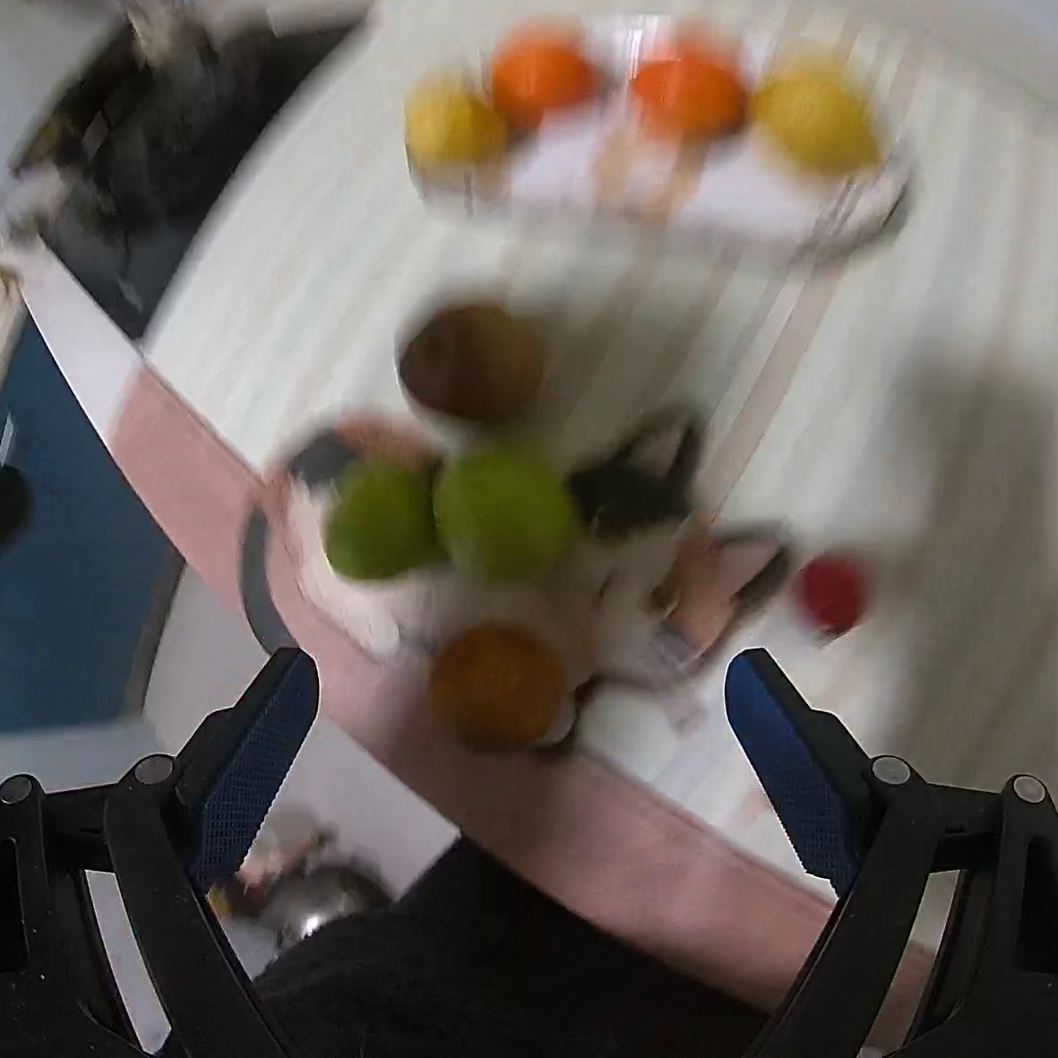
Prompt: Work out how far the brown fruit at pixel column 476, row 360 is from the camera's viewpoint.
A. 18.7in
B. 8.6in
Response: B

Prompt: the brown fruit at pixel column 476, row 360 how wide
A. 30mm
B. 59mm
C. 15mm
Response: B

